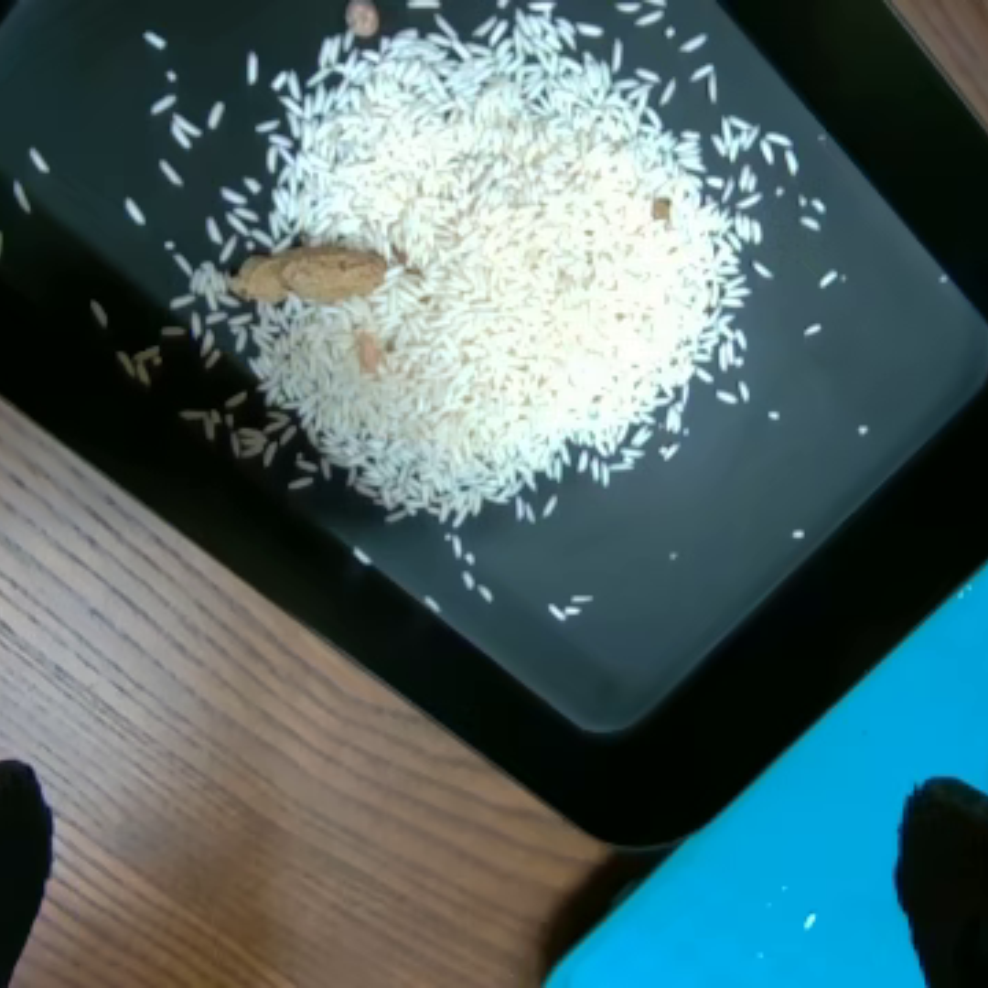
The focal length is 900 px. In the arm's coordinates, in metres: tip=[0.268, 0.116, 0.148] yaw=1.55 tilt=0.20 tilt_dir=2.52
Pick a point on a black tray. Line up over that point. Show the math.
Black tray: at (635, 753)
Spot straight below the gripper: (408, 462)
Gap right in the image ≈ 0.068 m
Gap up in the image ≈ -0.092 m
Image right, in the arm's axes = (cos(yaw), sin(yaw)) = (cos(1.55), sin(1.55)) = (0.021, 1.000)
Image up, in the arm's axes = (-sin(yaw), cos(yaw)) = (-1.000, 0.021)
Move = gap right × image right + gap up × image up = 0.068 × (0.021, 1.000) + (-0.092) × (-1.000, 0.021) = (0.093, 0.066) m
New position = tip + move = (0.268, 0.116) + (0.093, 0.066) = (0.361, 0.182) m
Distance to move = √(0.093² + 0.066²) = 0.114 m
Lined up before moving (within 0.02 m)? 0.114 ≥ 0.02, so no
